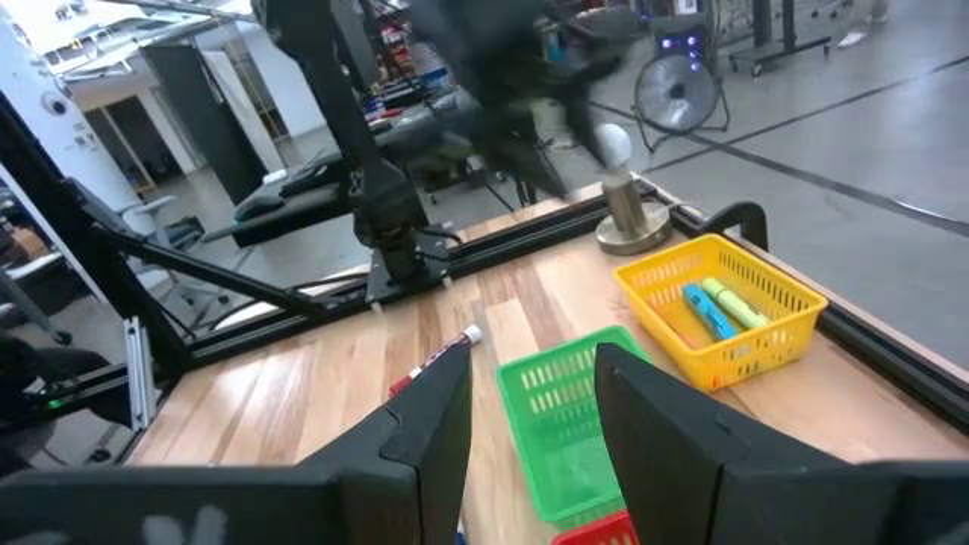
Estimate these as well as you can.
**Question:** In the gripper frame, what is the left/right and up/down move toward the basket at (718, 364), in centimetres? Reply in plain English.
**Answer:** Aligning the claw with the basket at (718, 364) in the tool frame takes 16.4 cm right and 13.7 cm down.

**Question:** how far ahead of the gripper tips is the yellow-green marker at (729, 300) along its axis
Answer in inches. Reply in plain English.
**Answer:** The fingertips would come level with the yellow-green marker at (729, 300) after a forward move of 12.4 in.

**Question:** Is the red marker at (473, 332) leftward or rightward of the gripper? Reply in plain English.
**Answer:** To reach the red marker at (473, 332), the hand has to go left.

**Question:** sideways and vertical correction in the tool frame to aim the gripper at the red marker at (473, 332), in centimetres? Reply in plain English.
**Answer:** To line the gripper up with the red marker at (473, 332) in its own frame, it should move 2.6 cm left and 19.7 cm down.

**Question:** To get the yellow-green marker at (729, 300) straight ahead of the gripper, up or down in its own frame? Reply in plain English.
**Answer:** In the gripper's own frame, the vertical direction toward the yellow-green marker at (729, 300) is down.

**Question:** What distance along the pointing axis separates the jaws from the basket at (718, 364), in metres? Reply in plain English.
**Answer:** Moving straight along its axis, the tool tip reaches the level of the basket at (718, 364) after 0.227 m.

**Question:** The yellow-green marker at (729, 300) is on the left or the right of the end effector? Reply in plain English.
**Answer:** Relative to the gripper, the yellow-green marker at (729, 300) is on the right.

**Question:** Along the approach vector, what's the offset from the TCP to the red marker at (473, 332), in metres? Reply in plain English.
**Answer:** Counting only the direction the gripper points, the red marker at (473, 332) is ahead of the jaw tips by 0.395 m.

